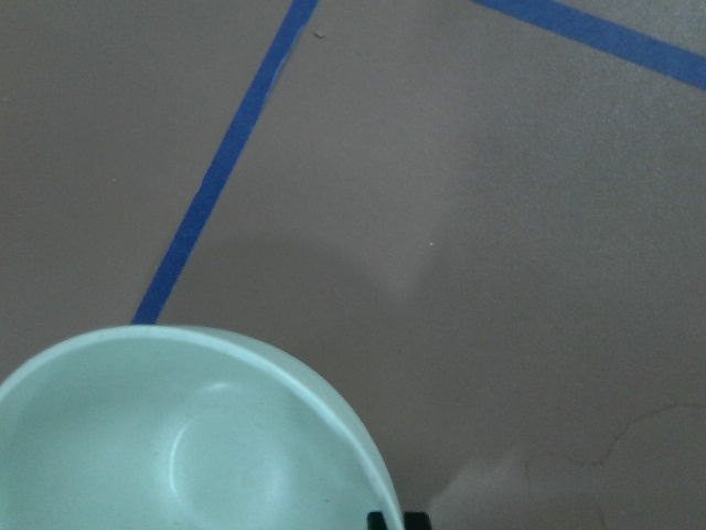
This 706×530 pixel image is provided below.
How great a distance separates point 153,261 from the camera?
21.0 centimetres

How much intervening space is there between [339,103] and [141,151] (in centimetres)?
8.6

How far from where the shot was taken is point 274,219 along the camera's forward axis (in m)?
0.200

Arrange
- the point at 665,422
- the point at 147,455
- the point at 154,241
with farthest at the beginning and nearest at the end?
the point at 154,241 > the point at 147,455 > the point at 665,422

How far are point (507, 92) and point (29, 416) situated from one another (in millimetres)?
197

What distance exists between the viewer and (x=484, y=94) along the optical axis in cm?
18.3

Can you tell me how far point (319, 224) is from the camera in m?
0.195

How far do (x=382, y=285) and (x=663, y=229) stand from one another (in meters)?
0.096

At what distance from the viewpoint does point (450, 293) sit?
18.3cm

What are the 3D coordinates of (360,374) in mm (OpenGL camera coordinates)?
(3, -41, -189)

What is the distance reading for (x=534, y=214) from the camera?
0.177 m

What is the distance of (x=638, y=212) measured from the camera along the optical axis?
0.170m

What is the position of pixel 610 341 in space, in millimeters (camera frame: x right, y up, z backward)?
(86, -26, -170)

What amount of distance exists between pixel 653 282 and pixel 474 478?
9.0 centimetres

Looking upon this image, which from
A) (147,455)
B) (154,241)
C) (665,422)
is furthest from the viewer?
(154,241)

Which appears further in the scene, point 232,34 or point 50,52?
point 50,52

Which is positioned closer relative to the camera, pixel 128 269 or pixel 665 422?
pixel 665 422

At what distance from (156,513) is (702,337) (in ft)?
0.657

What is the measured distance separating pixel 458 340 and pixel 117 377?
4.67 inches

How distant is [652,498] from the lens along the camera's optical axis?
0.542 ft

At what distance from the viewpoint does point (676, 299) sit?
166 millimetres

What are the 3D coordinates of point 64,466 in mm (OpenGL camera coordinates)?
(-100, -70, -177)
